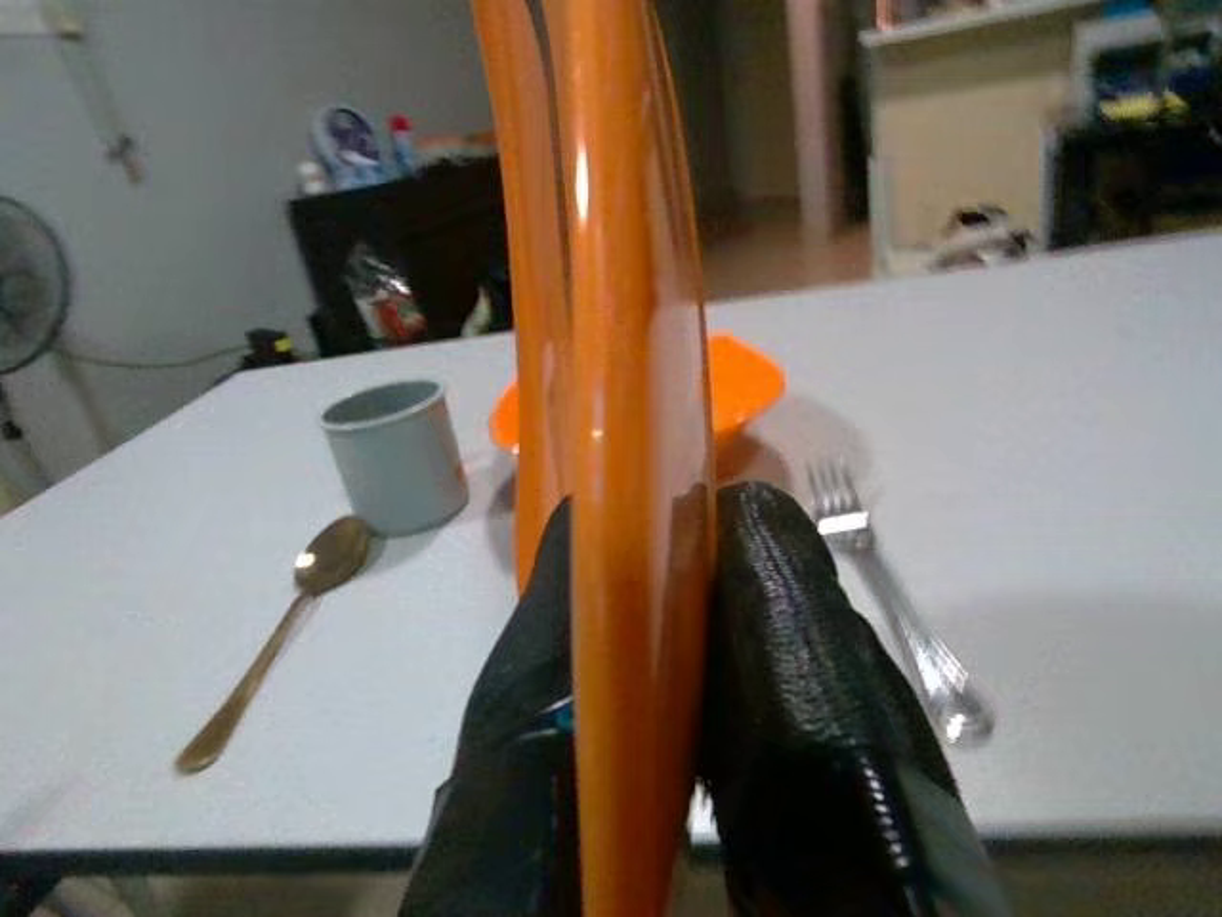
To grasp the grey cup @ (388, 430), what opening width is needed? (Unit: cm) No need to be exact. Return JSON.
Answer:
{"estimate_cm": 7}
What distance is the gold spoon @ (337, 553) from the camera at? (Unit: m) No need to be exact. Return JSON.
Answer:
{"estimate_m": 0.46}
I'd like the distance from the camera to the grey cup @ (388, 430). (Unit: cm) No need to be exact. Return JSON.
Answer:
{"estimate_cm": 45}
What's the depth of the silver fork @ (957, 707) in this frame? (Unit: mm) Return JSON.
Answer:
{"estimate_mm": 282}
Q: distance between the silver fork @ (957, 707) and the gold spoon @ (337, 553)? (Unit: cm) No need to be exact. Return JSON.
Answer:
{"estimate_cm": 34}
